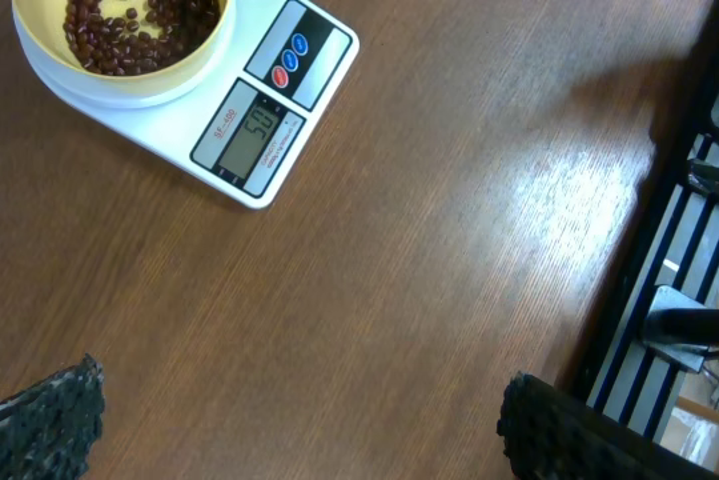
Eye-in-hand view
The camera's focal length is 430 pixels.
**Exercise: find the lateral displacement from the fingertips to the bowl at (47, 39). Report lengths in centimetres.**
15.1 left

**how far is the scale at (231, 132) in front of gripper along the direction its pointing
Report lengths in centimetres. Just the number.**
22.8

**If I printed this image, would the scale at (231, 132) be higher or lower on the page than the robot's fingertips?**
Higher

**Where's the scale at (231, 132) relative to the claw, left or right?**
left

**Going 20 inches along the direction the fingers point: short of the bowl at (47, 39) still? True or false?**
False

